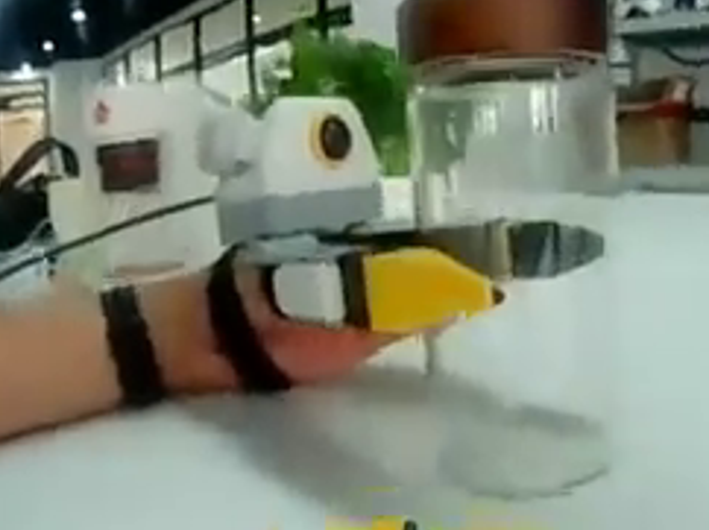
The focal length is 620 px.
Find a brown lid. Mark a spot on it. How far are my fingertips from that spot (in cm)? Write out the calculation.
Where the fingertips would meet: at (495, 481), depth ≈ 12.8 cm
Brown lid: at (531, 19), depth ≈ 18.4 cm
Ahead = object depth - fingertip depth = 18.4 - 12.8 = 5.6 cm
Right of the fingertips ≈ 1.6 cm
Down from the fingertips ≈ -12.0 cm
Distance = sqrt(ahead^2 + right^2 + down^2) = sqrt(5.6^2 + 1.6^2 + (-12.0)^2) = 13.3 cm
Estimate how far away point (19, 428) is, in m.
0.25
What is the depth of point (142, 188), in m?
0.59
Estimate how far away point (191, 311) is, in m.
0.31
